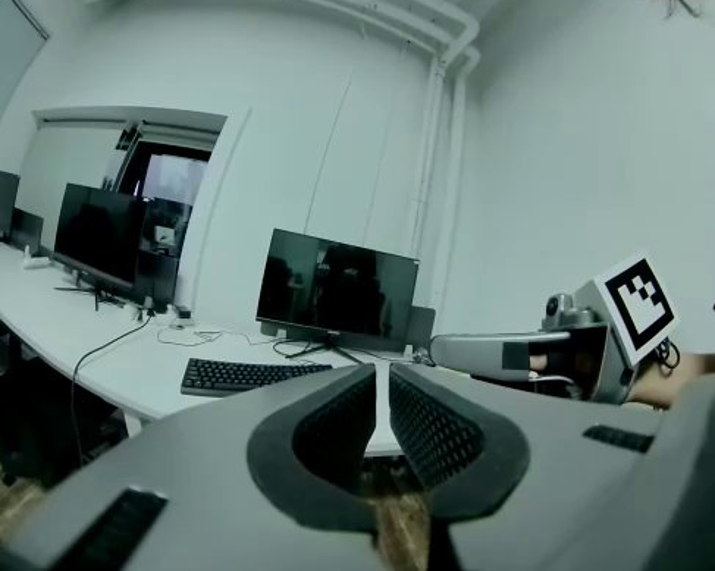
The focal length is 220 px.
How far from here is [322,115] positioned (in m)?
1.019

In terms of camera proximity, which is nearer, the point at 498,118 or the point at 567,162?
the point at 567,162

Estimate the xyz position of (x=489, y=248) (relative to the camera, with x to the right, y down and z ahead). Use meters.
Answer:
(0.700, -0.181, 1.044)

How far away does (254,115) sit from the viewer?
0.946 metres

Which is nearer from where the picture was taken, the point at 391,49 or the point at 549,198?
the point at 549,198

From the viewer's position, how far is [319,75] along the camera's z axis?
3.223ft

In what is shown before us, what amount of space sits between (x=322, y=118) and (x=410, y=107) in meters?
0.583

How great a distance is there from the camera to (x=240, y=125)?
0.925m

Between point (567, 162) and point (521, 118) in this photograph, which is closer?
point (567, 162)

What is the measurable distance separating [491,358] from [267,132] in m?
1.322

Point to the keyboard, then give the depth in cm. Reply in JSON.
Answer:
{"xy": [251, 375], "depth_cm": 59.3}

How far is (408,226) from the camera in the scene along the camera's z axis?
1.106m

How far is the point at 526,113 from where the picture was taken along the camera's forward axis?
78.4 cm

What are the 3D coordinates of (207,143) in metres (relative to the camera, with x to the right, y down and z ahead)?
(-0.939, -0.826, 1.061)

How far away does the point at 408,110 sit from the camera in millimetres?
1114

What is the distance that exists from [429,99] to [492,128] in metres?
0.456

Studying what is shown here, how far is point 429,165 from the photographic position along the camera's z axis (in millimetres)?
1089

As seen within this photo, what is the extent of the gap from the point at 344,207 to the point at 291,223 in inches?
11.03
